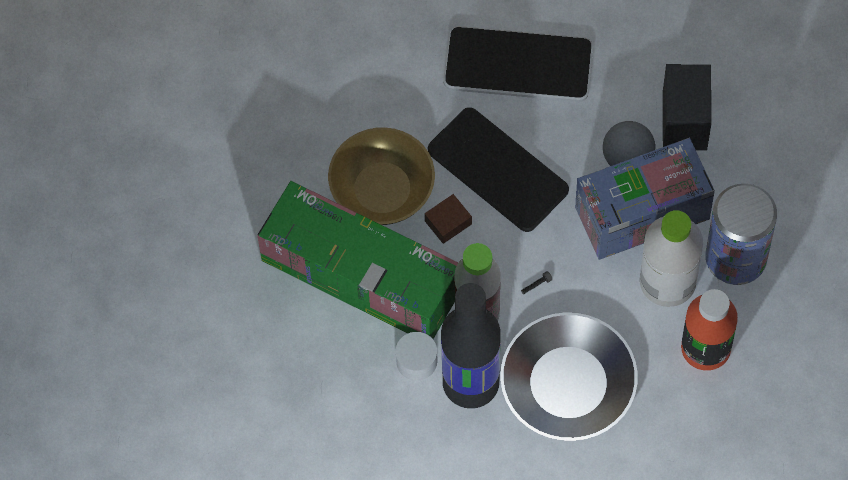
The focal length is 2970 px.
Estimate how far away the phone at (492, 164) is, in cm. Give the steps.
Actual span ≈ 15.0 cm
Edge pixels: (446, 127), (550, 211)
Span in the image = √((550 − 446)² + (211 − 127)²) = 134 px
Depth = focal length × actual span / span in the image = 2970 × 15.0 / 134 = 332.5 cm
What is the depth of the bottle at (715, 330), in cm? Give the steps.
Actual span ≈ 5.2 cm
Edge pixels: (684, 324), (734, 334)
Span in the image = √((734 − 684)² + (334 − 324)²) = 51 px
Depth = focal length × actual span / span in the image = 2970 × 5.2 / 51 = 302.8 cm
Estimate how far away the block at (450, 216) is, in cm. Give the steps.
Actual span ≈ 4.2 cm
Edge pixels: (432, 229), (464, 207)
Span in the image = √((464 − 432)² + (229 − 207)²) = 39 px
Depth = focal length × actual span / span in the image = 2970 × 4.2 / 39 = 319.8 cm
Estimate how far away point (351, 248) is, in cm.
310.3
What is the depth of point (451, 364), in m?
3.008
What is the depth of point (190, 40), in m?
3.284
